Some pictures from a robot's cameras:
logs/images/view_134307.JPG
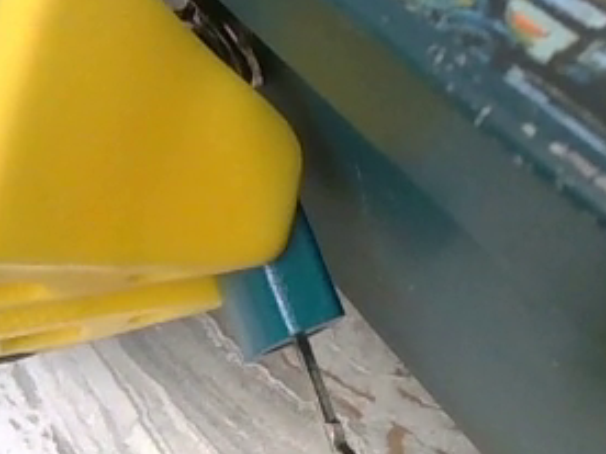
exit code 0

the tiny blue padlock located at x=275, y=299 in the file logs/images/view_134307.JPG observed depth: 9.6 centimetres
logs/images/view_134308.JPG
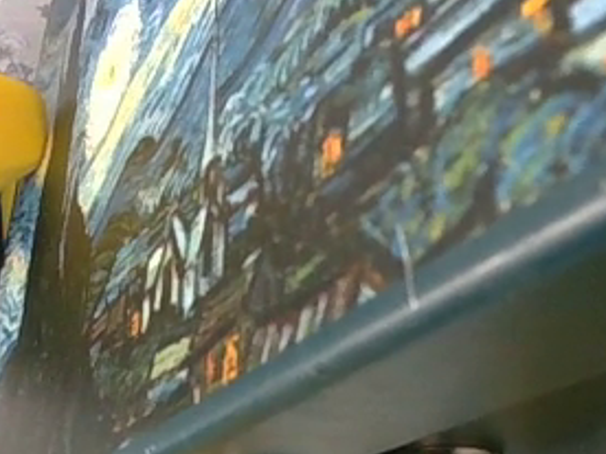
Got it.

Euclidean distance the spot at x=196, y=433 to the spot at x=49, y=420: 4.5 centimetres
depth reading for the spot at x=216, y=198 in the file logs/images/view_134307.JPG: 8.7 centimetres
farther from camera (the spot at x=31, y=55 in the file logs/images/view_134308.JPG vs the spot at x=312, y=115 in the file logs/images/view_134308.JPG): The spot at x=31, y=55 in the file logs/images/view_134308.JPG
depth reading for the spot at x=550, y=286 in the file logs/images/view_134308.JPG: 4.0 centimetres
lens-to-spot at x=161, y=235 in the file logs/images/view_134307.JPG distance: 8.1 centimetres
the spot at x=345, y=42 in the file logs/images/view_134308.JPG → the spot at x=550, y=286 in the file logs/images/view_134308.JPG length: 2.7 centimetres
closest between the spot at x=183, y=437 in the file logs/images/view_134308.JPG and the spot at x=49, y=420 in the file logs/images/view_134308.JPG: The spot at x=183, y=437 in the file logs/images/view_134308.JPG
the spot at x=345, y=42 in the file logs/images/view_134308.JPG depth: 6.0 centimetres
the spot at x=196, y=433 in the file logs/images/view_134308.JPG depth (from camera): 6.8 centimetres
